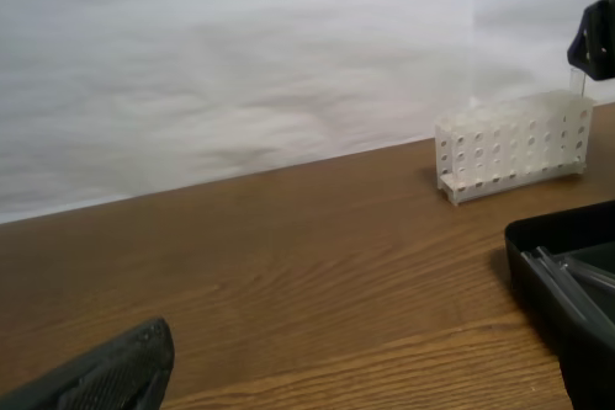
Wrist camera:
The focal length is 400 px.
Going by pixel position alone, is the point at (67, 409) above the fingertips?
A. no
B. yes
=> A
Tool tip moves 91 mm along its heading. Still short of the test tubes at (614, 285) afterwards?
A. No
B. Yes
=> B
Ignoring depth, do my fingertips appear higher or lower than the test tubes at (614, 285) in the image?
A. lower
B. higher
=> A
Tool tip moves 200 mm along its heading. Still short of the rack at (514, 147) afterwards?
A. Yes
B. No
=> A
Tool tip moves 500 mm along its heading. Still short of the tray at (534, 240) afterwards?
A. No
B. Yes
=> A
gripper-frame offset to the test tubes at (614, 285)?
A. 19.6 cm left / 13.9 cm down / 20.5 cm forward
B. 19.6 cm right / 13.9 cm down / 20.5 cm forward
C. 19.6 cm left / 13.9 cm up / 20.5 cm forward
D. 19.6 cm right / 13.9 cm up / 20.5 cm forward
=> B
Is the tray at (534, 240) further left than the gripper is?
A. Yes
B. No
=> B
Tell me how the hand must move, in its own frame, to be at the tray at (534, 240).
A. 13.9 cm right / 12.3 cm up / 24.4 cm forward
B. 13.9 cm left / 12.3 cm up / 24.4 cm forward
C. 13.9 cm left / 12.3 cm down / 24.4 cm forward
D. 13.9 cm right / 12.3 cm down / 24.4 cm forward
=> D
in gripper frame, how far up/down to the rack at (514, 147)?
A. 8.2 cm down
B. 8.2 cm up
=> A
